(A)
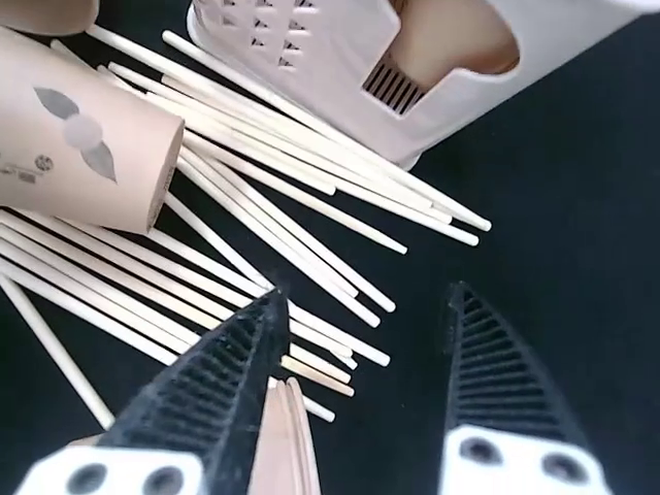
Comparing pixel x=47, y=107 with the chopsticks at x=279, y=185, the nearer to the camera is pixel x=47, y=107.
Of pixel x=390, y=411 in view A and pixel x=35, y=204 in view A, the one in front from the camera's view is pixel x=35, y=204 in view A.
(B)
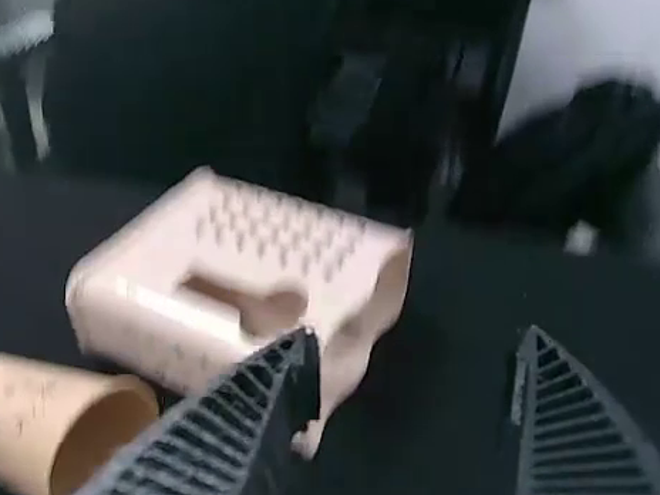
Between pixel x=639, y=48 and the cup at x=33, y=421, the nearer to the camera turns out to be the cup at x=33, y=421.
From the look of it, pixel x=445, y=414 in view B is 38 cm from the camera.
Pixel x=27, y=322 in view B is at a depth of 45 cm.
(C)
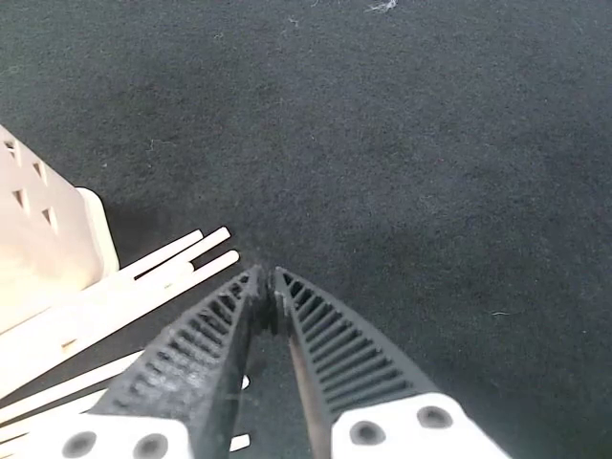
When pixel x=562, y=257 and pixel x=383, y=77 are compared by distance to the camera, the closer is pixel x=562, y=257.
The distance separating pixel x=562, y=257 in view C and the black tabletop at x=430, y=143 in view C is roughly 8 cm.
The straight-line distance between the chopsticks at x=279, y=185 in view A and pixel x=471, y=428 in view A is 18 cm.
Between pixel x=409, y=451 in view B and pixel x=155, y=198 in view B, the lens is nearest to pixel x=409, y=451 in view B.
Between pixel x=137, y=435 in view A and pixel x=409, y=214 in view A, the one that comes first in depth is pixel x=137, y=435 in view A.
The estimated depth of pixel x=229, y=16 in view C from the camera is 27 cm.
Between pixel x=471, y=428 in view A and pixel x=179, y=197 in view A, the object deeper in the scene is pixel x=179, y=197 in view A.
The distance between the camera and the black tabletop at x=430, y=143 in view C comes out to 21 cm.
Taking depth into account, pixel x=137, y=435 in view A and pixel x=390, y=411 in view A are 18 cm apart.
